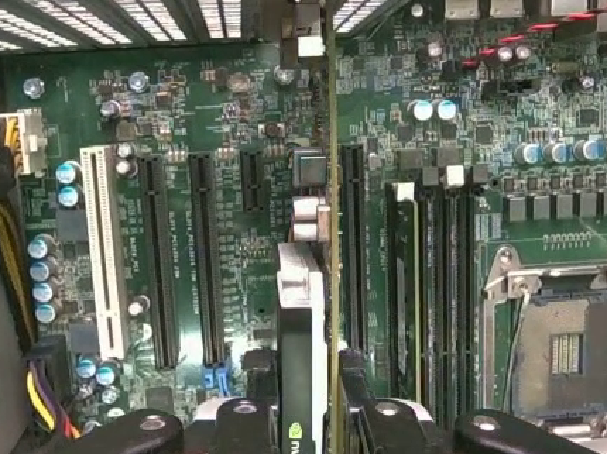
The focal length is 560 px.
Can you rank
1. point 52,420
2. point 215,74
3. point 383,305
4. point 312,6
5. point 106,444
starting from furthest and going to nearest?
point 383,305 > point 215,74 > point 52,420 > point 312,6 > point 106,444

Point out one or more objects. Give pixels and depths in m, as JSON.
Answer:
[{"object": "gpu", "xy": [304, 315], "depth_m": 0.132}, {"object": "green motherboard", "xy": [530, 217], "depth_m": 0.242}]

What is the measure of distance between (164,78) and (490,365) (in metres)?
0.189

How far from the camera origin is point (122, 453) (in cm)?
9.0

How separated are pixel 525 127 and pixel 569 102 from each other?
22mm

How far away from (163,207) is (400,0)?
122 millimetres

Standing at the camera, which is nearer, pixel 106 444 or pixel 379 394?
pixel 106 444

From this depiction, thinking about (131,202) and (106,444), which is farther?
(131,202)

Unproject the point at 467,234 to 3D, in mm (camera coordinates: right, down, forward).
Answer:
(70, 3, 241)

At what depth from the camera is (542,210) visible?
0.788 feet

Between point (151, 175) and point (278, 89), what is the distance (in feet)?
0.203

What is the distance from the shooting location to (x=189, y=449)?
0.101 m

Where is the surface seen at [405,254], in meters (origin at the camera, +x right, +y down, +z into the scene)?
(0.043, 0.011, 0.239)

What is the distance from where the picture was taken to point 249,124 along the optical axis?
225mm

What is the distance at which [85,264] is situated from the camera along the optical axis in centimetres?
22.8

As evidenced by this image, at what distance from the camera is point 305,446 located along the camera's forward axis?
135mm

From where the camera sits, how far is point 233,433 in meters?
0.100

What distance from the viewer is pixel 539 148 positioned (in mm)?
238
